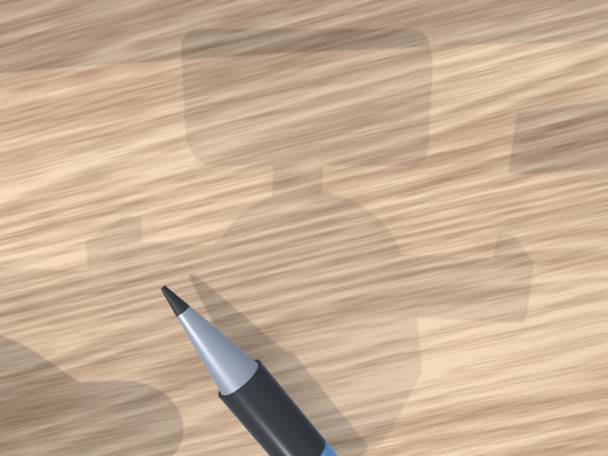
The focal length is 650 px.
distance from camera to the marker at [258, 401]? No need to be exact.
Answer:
0.21 m
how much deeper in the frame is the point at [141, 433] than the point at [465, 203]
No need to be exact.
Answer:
0.04 m
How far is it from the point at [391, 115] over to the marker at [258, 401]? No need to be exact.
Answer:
0.10 m
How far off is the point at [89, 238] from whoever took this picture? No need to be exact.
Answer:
0.22 m
